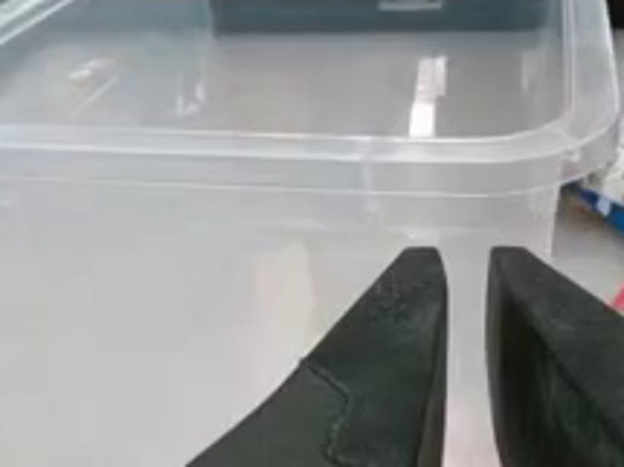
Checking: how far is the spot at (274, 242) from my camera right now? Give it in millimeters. approx. 204 millimeters
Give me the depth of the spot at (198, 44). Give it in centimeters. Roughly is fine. approx. 43 centimeters
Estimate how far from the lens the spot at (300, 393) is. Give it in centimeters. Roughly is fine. approx. 7 centimeters
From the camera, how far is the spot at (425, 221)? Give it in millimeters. approx. 192 millimeters
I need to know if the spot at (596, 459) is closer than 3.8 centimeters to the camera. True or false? false
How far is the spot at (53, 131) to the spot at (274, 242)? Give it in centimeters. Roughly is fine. approx. 5 centimeters
